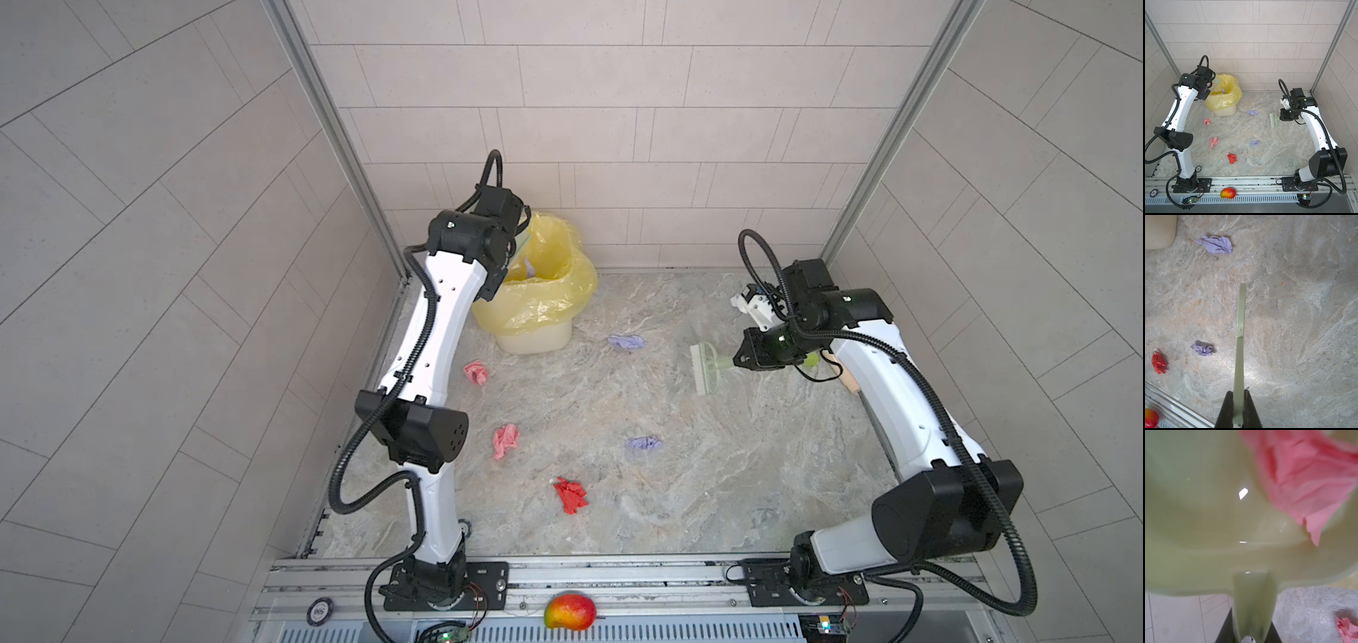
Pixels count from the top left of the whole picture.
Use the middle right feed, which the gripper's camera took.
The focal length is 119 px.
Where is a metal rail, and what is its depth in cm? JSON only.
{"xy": [1159, 397], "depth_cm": 43.0}
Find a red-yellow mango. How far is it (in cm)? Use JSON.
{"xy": [1147, 417], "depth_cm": 40.2}
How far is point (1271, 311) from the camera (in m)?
0.281
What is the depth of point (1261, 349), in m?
0.296
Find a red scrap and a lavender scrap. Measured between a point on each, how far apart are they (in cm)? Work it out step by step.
Red scrap: pixel (1159, 362), depth ≈ 38.6 cm
Lavender scrap: pixel (1215, 244), depth ≈ 30.1 cm
Offset in the image plane ≈ 35.8 cm
Depth offset = 38.6 − 30.1 = 8.5 cm
Distance = √(offset in the image plane² + depth offset²) = √(35.8² + 8.5²) = 36.8 cm
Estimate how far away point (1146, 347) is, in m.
0.432
